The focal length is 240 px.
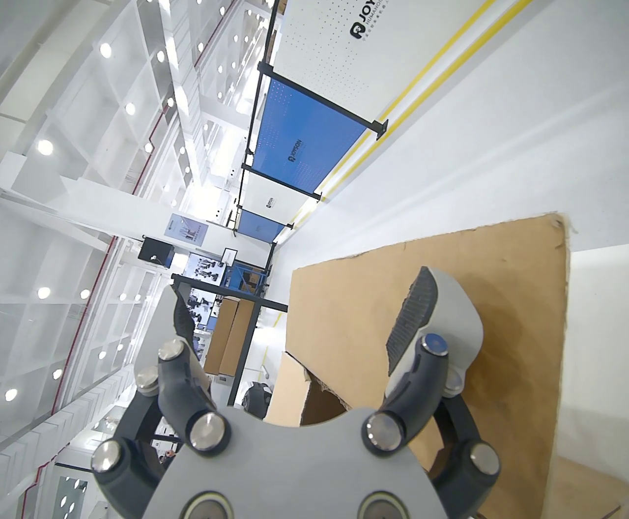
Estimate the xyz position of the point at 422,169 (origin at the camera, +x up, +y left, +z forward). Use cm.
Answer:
(60.0, -69.6, 141.8)

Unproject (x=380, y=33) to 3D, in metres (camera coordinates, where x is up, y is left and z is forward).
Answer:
(1.509, -0.456, 1.385)

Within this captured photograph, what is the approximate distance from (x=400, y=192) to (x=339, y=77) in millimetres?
1049

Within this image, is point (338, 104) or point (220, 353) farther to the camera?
point (338, 104)

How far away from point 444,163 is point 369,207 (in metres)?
0.697

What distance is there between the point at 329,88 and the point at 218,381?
2.132 meters

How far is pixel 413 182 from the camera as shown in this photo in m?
1.467

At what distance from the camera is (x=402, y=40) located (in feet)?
4.581

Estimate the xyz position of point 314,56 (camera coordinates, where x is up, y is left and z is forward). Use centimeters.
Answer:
(152.6, -3.3, 159.9)

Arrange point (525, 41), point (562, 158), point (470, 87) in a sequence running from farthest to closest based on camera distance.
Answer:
point (470, 87)
point (525, 41)
point (562, 158)

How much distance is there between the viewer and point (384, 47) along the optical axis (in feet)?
4.795

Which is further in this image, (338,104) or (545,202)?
(338,104)

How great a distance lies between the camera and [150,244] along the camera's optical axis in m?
3.168

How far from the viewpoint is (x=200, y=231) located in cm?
338.4

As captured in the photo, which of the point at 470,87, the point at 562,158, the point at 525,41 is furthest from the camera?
the point at 470,87

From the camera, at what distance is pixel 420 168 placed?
1.437m

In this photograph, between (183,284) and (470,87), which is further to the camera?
(470,87)

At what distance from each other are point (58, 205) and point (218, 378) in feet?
12.283

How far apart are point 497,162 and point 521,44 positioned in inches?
24.61

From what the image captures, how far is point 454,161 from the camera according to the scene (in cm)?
119.4

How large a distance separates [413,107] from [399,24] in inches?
21.07

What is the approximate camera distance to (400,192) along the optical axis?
157.0 centimetres

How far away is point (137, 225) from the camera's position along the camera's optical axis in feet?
10.236
